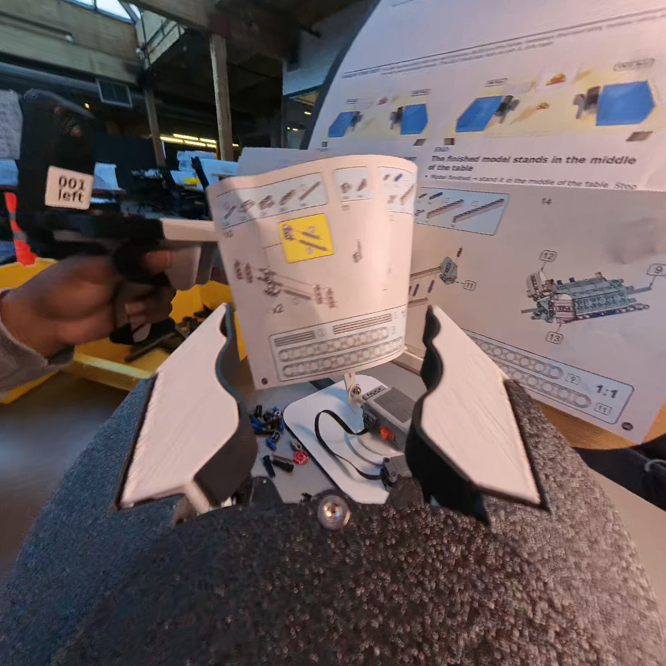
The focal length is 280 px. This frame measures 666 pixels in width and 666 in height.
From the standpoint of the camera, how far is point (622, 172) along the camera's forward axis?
0.509ft

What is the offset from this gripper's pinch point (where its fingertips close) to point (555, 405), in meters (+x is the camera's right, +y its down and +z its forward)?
(0.126, 0.055, 0.006)

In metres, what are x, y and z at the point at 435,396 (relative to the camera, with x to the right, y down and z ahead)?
(0.030, 0.018, 0.082)

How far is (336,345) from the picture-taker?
0.168m

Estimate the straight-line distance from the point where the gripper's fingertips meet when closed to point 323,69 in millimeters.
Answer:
5860

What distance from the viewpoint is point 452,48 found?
8.98 inches

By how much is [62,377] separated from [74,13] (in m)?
8.217

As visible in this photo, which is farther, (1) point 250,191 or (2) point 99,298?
(2) point 99,298

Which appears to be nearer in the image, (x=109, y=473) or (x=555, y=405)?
(x=109, y=473)

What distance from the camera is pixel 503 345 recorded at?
179 mm

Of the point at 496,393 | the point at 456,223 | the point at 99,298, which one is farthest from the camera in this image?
the point at 99,298

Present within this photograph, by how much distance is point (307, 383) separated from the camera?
1.423ft

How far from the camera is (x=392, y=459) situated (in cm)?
28.8

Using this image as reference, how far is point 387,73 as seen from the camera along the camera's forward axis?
0.855ft

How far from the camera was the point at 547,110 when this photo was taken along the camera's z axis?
180mm

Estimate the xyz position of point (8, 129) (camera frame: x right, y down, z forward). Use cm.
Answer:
(-173.9, -109.2, 149.7)

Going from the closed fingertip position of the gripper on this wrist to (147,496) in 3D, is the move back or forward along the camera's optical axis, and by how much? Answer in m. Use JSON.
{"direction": "back", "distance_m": 0.095}

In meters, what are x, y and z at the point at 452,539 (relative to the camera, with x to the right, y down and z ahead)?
(0.021, 0.036, 0.048)

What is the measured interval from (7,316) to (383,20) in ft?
1.457

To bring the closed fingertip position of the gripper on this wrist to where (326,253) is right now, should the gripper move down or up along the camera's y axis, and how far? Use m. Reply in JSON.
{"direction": "up", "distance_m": 0.029}

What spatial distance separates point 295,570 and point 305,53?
21.060ft

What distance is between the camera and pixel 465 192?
0.657ft

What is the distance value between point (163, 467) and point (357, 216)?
14.2 cm

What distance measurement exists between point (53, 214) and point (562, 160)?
14.00 inches

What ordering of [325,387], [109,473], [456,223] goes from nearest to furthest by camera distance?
1. [109,473]
2. [456,223]
3. [325,387]

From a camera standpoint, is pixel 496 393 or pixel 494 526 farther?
pixel 496 393

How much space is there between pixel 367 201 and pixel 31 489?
1.270ft
